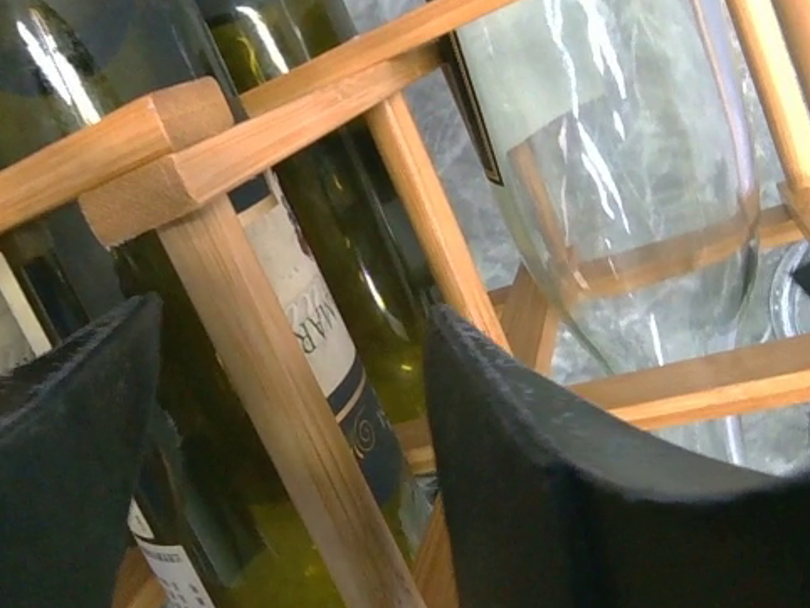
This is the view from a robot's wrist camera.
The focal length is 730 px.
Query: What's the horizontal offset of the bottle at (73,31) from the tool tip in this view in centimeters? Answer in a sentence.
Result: It's 4.6 cm to the left.
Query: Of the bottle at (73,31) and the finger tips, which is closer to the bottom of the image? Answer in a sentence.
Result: The finger tips are closer to the bottom edge than the bottle at (73,31).
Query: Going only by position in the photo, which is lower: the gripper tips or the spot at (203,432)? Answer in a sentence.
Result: In the photo, the spot at (203,432) appears lower than the gripper tips.
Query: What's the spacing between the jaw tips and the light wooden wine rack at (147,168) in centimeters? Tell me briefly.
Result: Estimated at 5.6 cm.
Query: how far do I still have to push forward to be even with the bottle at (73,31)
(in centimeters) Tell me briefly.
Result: 4.5 cm or so.
